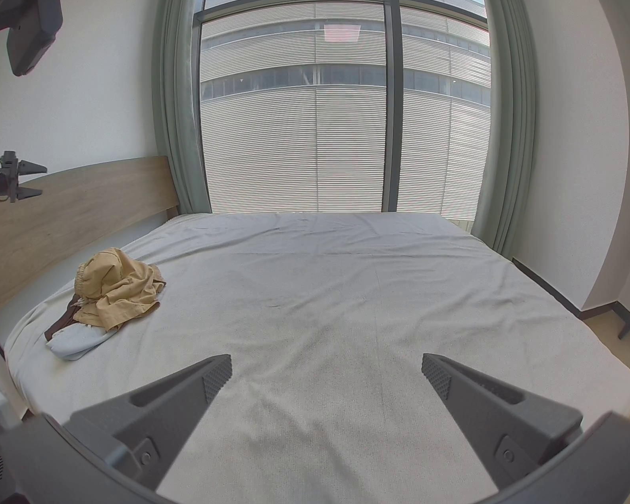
How far is the spot at pixel (343, 426) from me, looking through this camera? -> That's 24.3cm.
camera to the spot at pixel (299, 164) distance pls -> Maybe 142.0cm.
Tell me by how much the spot at pixel (268, 91) is farther from the camera than the spot at pixel (270, 393). -> Close to 92.4cm.
Let me know the depth of the spot at pixel (289, 332). -> That's 43.1cm.
